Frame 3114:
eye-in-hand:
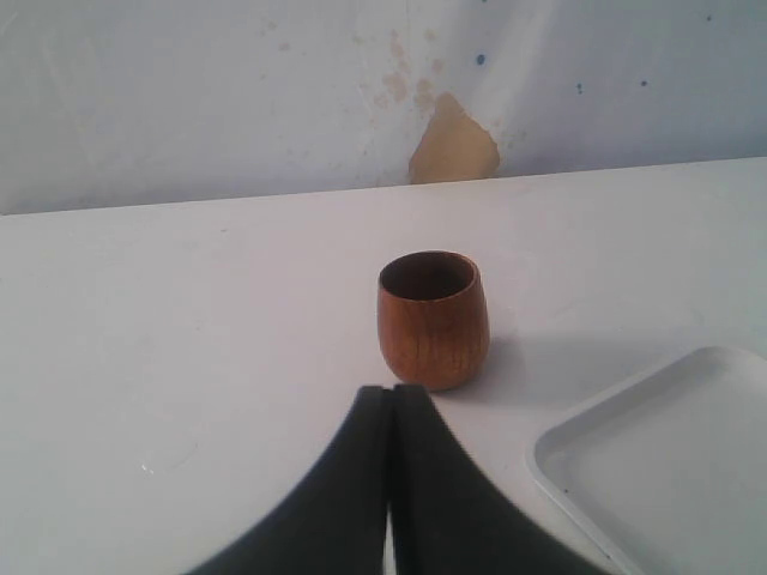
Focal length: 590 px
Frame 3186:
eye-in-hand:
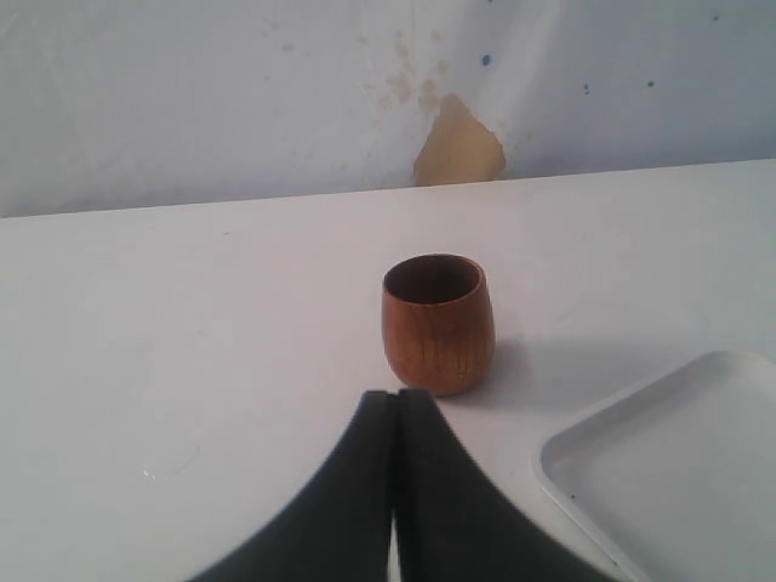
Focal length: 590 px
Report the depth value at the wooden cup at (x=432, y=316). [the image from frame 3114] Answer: 35.9 centimetres, roughly.
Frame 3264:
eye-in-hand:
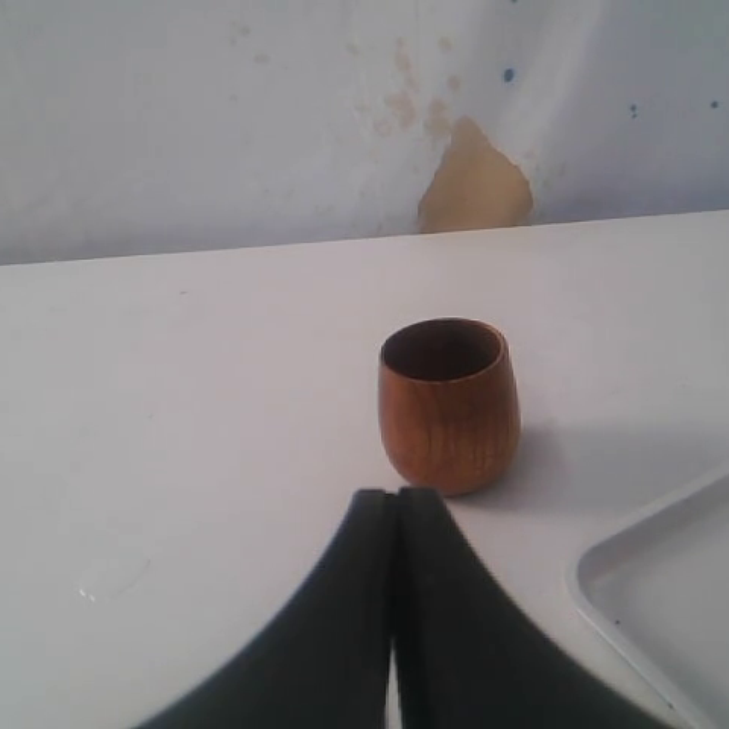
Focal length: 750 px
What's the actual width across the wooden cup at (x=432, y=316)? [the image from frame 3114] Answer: 7.2 centimetres or so.
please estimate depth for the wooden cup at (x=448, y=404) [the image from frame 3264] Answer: About 35.9 centimetres from the camera.
